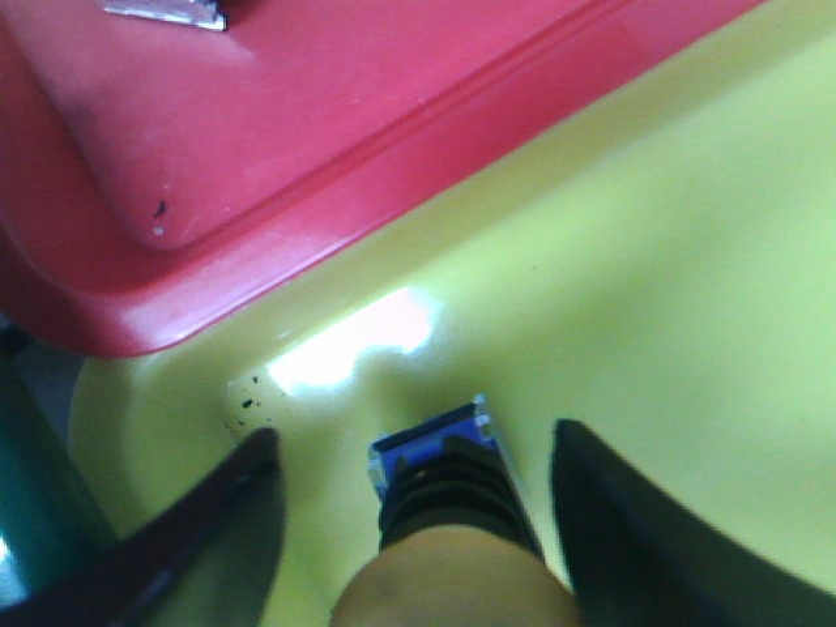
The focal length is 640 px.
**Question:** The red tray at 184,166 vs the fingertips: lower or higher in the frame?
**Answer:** higher

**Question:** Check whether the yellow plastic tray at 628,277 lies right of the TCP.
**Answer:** yes

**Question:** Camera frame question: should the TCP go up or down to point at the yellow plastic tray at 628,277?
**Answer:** up

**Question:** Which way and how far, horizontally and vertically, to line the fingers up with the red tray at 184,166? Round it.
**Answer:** 0.06 m to the left / 0.04 m up

